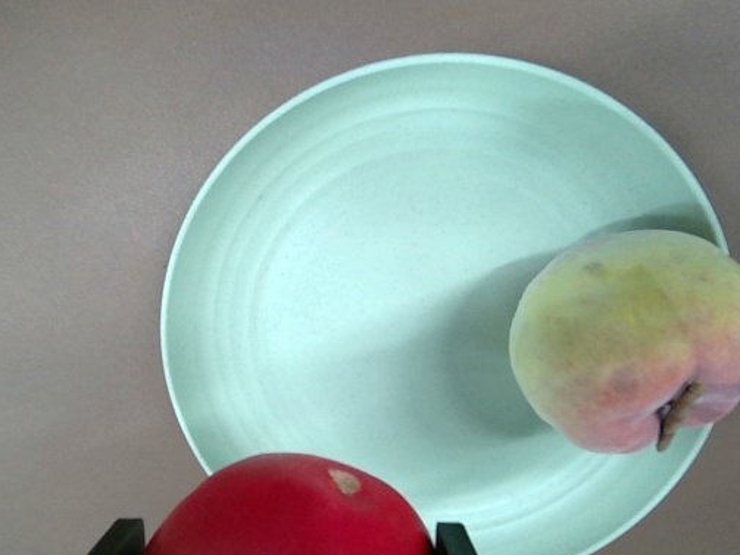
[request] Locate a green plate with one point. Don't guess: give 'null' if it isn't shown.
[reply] (343, 271)
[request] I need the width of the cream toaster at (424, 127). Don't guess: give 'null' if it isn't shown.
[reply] null
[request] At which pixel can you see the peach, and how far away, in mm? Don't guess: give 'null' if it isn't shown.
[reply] (645, 337), 171 millimetres
